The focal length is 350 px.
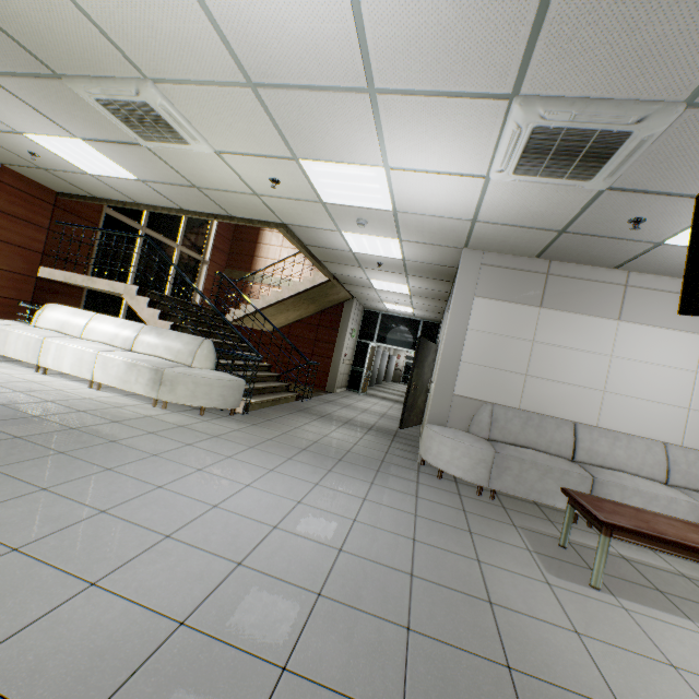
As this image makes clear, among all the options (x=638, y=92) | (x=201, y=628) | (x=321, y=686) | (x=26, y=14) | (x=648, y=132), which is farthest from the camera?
(x=26, y=14)

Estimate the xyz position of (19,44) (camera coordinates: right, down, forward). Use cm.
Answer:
(-279, -258, 295)

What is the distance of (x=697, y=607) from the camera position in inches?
107

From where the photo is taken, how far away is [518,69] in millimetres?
2168

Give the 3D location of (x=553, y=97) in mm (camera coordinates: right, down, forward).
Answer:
(1352, -1671, 2320)

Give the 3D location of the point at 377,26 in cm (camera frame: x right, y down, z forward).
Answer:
(17, -193, 209)

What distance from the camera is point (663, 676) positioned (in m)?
1.89

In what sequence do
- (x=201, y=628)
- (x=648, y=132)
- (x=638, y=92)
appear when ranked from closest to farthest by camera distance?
(x=201, y=628) < (x=638, y=92) < (x=648, y=132)

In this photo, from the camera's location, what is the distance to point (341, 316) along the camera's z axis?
11867mm

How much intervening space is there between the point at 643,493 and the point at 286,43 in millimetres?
5400

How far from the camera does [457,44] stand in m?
2.09

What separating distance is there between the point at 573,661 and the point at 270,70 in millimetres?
4223

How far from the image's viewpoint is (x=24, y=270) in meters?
6.78

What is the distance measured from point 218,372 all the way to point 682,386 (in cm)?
647

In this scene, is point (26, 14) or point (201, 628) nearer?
point (201, 628)

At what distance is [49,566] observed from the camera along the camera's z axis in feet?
5.66

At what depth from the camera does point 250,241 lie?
12.8 meters

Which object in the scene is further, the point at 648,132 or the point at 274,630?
the point at 648,132

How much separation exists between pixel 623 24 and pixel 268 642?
3.47 meters

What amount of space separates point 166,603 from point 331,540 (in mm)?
1159

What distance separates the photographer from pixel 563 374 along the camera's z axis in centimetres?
492

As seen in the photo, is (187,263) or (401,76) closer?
(401,76)

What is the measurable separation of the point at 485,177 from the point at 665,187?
4.75ft
